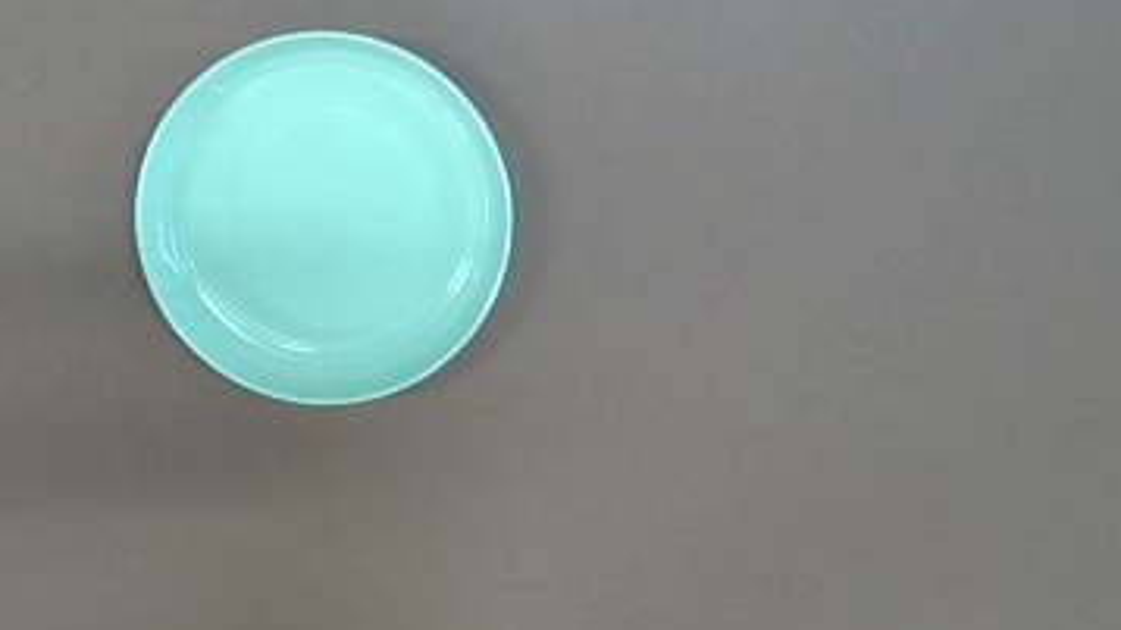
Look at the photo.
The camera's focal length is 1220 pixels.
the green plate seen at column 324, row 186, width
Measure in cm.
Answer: Approx. 20 centimeters.
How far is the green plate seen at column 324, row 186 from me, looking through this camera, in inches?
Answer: Approx. 26 inches.
